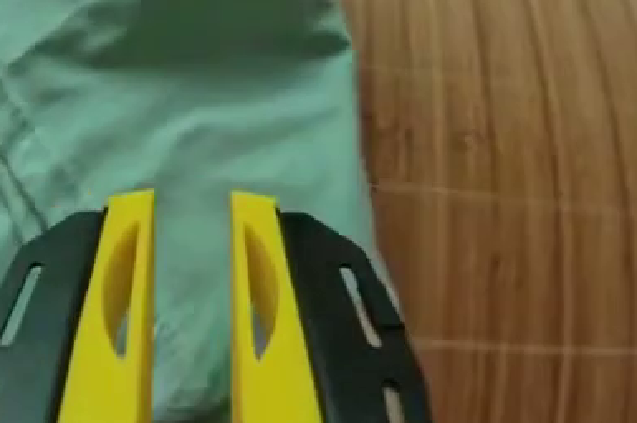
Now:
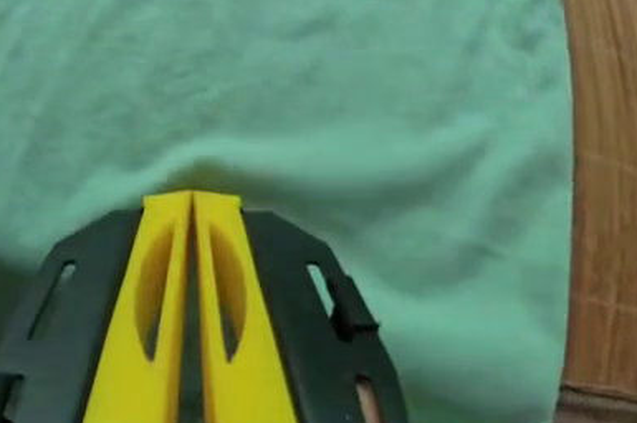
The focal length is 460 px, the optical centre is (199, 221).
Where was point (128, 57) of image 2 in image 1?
out of view
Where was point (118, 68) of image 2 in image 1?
out of view
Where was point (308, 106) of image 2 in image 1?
out of view
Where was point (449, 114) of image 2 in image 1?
out of view
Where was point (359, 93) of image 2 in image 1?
out of view
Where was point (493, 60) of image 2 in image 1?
out of view
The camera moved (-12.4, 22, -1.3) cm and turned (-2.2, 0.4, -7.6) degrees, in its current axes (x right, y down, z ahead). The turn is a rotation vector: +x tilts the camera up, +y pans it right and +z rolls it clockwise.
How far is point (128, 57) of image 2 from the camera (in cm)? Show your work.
Match in image 1: out of view, so can't triangulate
Depth ~ 20.5 cm
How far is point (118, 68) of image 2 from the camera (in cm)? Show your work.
Match in image 1: out of view, so can't triangulate
Depth ~ 20.4 cm
